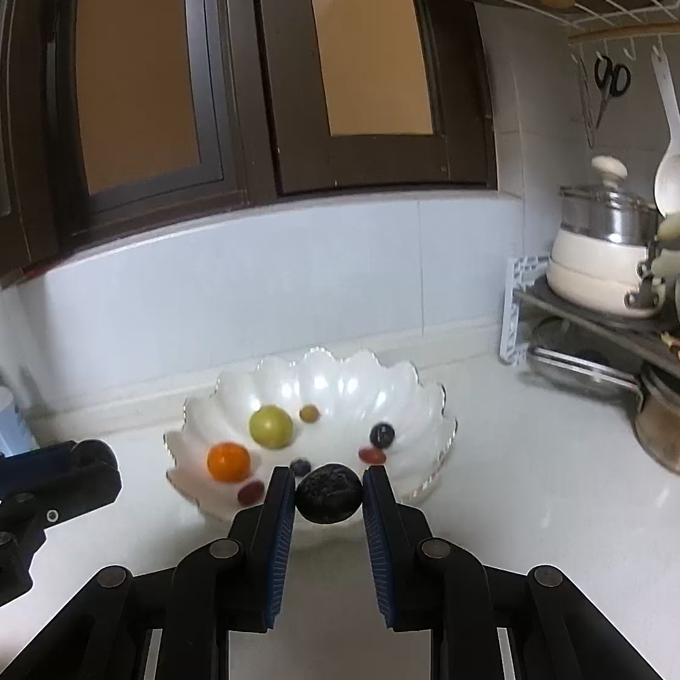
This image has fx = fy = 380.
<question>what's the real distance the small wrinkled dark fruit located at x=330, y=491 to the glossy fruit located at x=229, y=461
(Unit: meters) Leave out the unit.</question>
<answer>0.267</answer>
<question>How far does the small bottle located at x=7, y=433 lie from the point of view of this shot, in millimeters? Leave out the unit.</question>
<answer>362</answer>
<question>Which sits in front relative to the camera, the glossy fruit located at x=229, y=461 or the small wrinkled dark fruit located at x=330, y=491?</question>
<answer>small wrinkled dark fruit</answer>
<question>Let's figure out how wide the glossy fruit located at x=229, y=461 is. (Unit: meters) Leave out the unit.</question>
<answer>0.045</answer>
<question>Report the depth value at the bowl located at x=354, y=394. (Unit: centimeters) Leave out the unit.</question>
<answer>45.6</answer>
